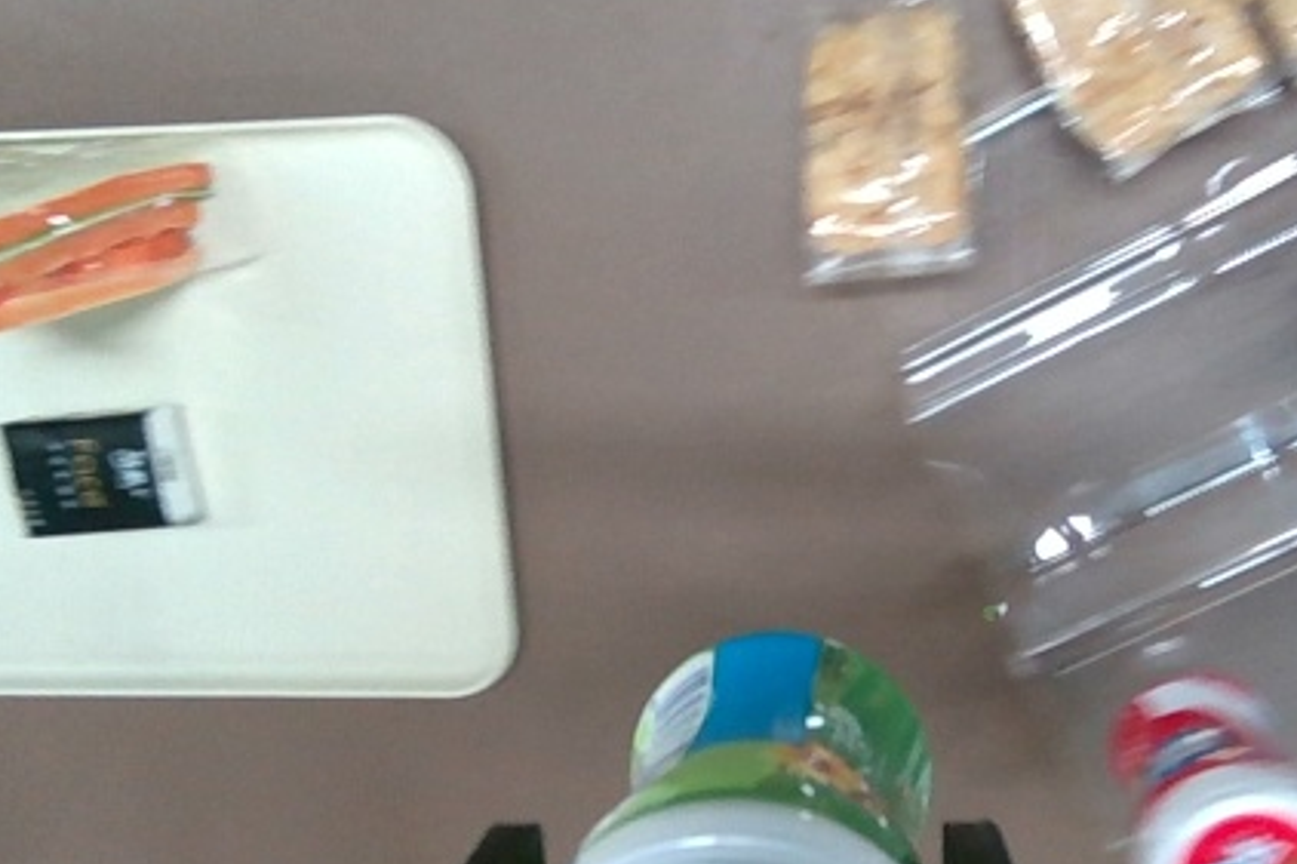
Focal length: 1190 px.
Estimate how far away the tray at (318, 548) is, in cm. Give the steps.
True size ≈ 27.3 cm
Opposite edges: (173, 127), (173, 696)
Size in pixels = 696 − 127 = 569 px
Distance from the camera = focal length × true size / size in pixels = 1190 × 27.3 / 569 = 57.1 cm
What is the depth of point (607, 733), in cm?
57.2
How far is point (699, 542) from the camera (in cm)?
54.6
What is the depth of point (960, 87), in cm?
46.6
